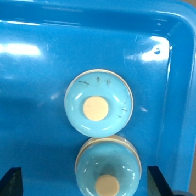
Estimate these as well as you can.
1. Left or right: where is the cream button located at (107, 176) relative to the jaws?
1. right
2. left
1
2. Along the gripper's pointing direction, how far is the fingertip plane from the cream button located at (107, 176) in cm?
1.1 centimetres
